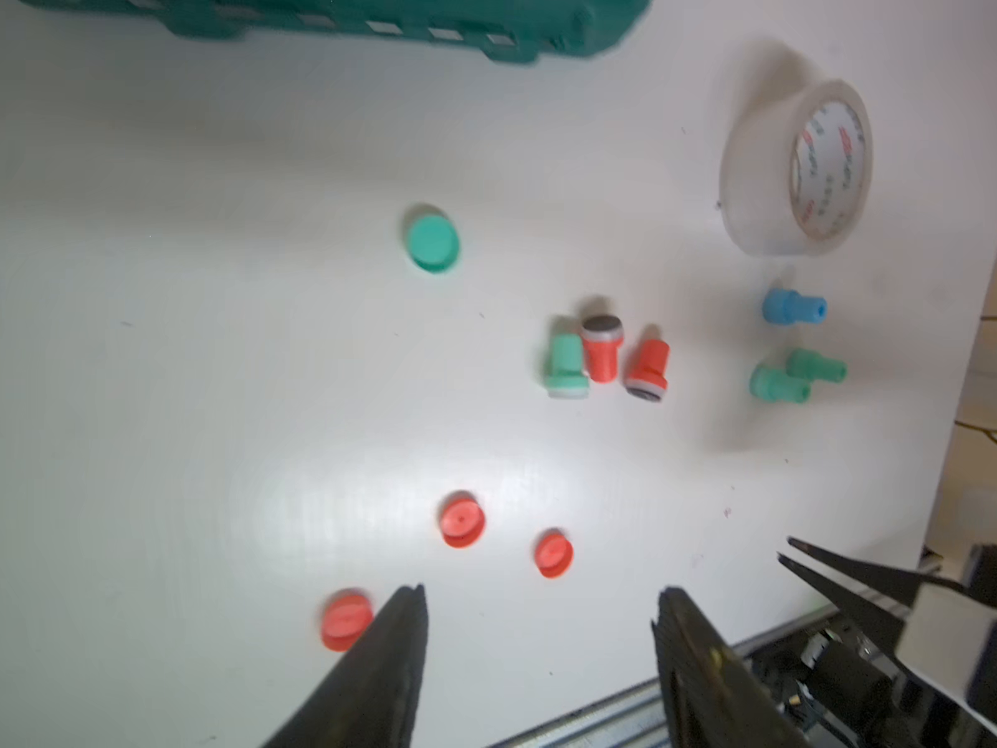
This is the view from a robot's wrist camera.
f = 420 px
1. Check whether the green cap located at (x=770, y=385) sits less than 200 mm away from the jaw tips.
No.
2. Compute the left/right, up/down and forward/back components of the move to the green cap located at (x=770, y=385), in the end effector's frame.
Right by 181 mm, down by 69 mm, forward by 228 mm.
